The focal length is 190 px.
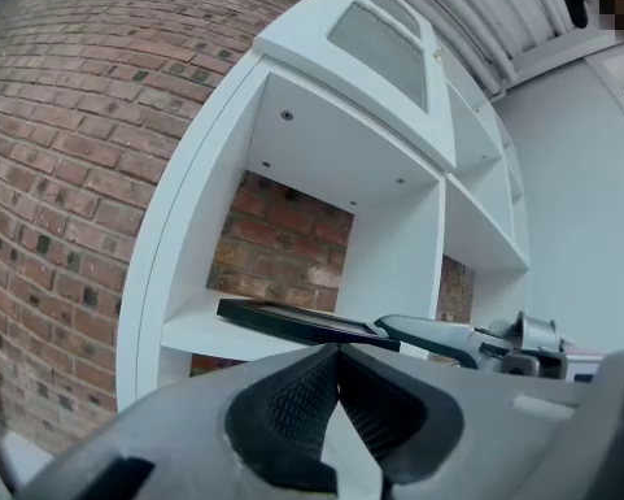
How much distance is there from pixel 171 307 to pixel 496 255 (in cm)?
74.5

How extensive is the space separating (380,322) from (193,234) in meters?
0.165

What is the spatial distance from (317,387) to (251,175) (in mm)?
449

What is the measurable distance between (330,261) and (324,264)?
16 mm

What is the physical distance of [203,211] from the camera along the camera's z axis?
0.490 ft

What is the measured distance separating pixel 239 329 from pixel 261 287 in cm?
28.7

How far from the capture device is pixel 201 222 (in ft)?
0.521

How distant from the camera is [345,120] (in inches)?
7.48

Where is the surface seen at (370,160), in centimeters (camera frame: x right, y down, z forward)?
(7.7, -12.3, 24.5)

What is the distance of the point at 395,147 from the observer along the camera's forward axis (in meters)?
0.207

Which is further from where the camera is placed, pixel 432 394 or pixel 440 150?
pixel 440 150

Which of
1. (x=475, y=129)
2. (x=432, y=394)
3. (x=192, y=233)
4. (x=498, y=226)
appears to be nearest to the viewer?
(x=432, y=394)

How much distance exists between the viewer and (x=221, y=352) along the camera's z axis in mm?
116

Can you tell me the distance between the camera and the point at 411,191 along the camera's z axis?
0.916ft

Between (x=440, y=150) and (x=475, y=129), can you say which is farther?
(x=475, y=129)

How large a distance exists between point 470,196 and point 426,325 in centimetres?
28.1

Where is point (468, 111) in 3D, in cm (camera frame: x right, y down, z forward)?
(40.4, -37.5, 35.4)

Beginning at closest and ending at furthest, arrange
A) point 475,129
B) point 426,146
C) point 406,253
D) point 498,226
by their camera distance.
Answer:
point 426,146, point 406,253, point 498,226, point 475,129

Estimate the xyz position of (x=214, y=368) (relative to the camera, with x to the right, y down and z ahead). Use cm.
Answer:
(-21.5, 25.3, 37.1)

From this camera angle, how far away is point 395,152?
0.707ft

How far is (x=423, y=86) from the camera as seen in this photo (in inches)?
9.15

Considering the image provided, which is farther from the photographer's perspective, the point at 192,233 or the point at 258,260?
the point at 258,260

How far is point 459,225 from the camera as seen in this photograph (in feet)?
1.204
